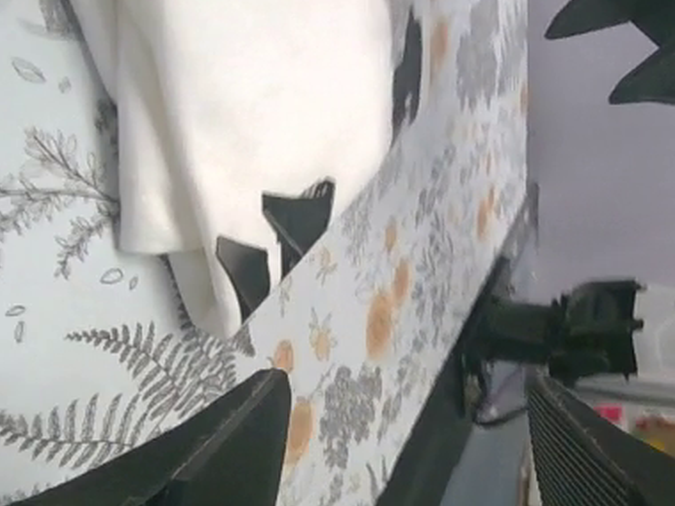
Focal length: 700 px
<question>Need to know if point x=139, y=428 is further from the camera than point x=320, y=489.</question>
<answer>no</answer>
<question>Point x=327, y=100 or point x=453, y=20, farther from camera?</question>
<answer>point x=453, y=20</answer>
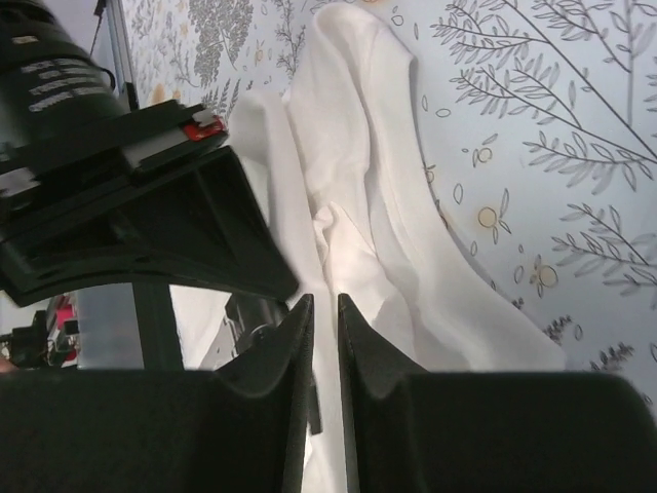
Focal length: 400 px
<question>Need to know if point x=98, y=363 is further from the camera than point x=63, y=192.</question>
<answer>yes</answer>
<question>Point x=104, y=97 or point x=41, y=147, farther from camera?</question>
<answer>point x=104, y=97</answer>
